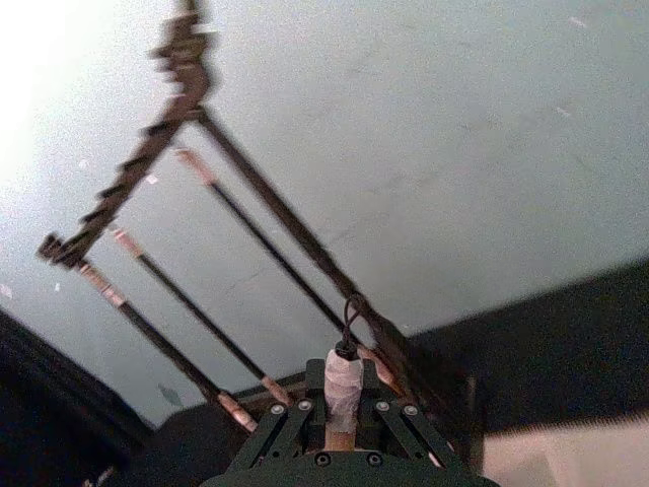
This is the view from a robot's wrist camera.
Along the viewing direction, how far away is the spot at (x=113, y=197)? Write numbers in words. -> three hundred ten millimetres
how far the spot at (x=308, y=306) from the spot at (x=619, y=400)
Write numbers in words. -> three hundred fifty-eight millimetres
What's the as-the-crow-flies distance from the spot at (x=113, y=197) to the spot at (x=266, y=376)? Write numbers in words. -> two hundred one millimetres
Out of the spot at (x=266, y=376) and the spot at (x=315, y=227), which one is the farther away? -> the spot at (x=315, y=227)
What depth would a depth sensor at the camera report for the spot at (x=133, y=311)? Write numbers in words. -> three hundred eighty-nine millimetres
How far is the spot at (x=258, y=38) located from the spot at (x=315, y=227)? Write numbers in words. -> two hundred six millimetres
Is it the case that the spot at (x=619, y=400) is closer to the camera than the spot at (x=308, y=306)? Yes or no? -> yes
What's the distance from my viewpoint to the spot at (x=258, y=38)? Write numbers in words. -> three hundred sixty-four millimetres
